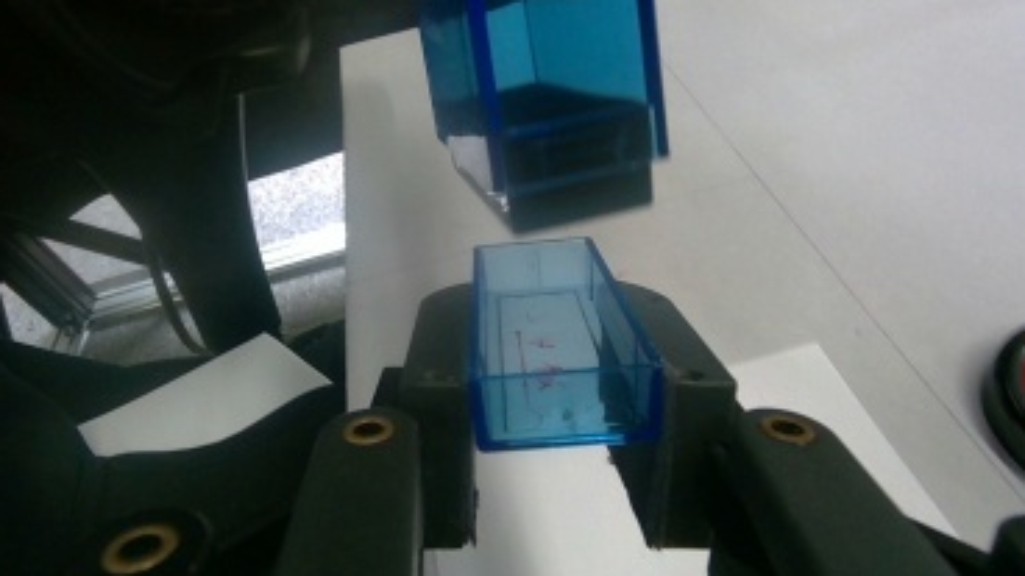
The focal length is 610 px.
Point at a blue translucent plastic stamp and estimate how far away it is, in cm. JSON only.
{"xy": [566, 365], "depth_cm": 8.3}
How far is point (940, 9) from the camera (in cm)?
33.8
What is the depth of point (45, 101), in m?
0.29
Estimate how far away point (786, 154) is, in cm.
28.4
